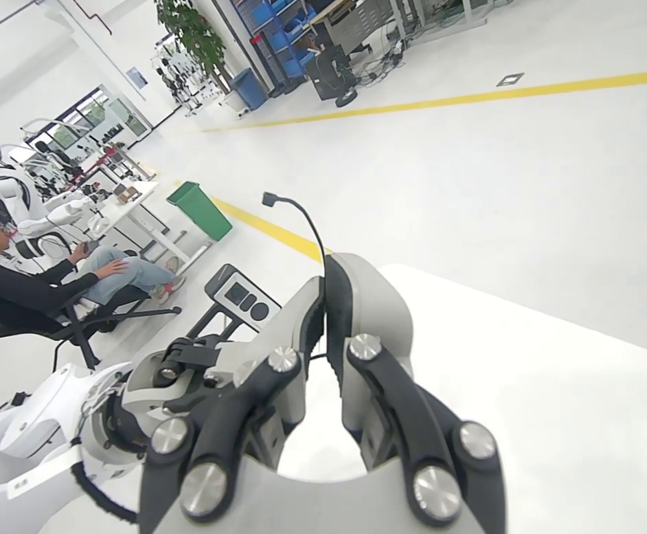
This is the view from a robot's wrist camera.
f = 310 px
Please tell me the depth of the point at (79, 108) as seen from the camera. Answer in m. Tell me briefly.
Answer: That's 5.12 m.
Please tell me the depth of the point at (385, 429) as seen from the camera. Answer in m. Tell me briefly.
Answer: That's 0.07 m.
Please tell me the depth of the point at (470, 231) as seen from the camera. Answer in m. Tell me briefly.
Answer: That's 1.37 m.
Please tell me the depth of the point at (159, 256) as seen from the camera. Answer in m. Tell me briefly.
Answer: That's 2.94 m.
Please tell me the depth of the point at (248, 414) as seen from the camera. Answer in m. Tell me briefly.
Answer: That's 0.07 m.
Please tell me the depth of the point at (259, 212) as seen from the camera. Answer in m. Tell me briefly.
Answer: That's 2.54 m.
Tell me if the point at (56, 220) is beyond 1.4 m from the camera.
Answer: yep
